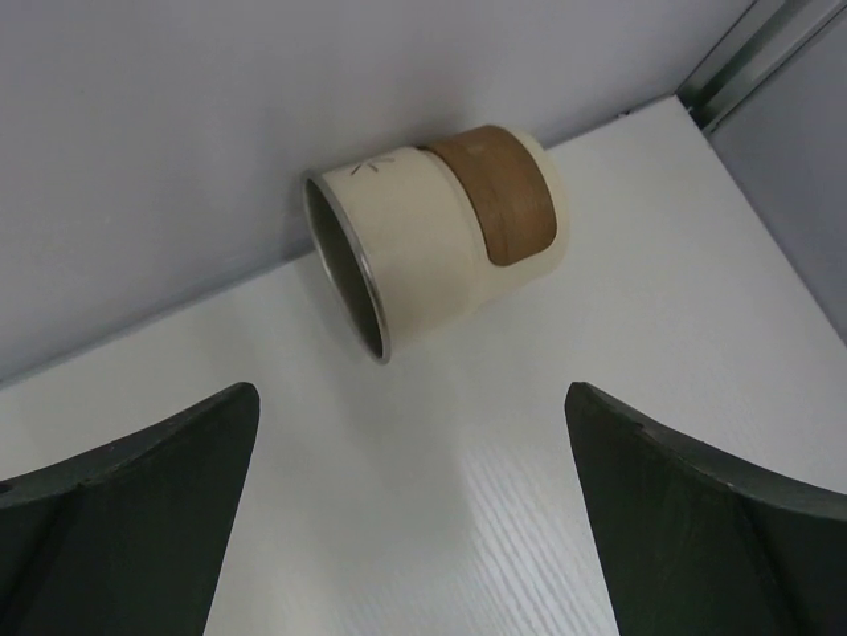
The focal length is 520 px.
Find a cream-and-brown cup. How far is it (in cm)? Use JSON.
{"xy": [430, 231], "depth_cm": 17.7}
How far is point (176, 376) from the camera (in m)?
0.214
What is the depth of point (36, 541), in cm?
6.3
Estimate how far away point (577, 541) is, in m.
0.218
